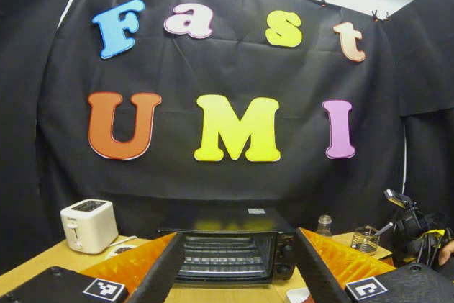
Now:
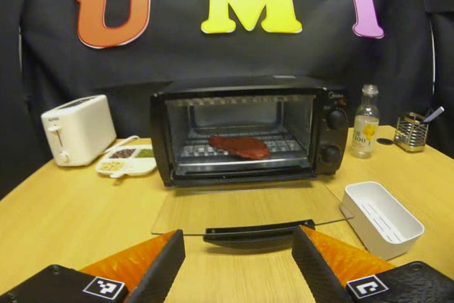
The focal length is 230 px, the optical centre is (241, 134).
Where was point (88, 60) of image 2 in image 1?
[97, 164]
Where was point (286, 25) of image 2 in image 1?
[267, 154]
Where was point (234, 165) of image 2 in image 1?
[212, 273]
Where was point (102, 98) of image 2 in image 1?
[109, 204]
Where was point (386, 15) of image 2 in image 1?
[360, 129]
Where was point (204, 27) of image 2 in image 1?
[197, 155]
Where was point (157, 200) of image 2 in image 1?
hidden
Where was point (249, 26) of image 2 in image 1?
[234, 155]
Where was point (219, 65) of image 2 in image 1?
[207, 186]
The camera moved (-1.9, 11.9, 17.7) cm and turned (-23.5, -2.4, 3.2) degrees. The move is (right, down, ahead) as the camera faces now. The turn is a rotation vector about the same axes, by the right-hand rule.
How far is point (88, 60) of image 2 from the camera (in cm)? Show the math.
Match in image 1: (97, 164)
Lens distortion: too large to triangulate
Depth by eye ≈ 60.2 cm
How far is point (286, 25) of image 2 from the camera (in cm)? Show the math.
Match in image 1: (267, 154)
Lens distortion: too large to triangulate
Depth by eye ≈ 67.8 cm
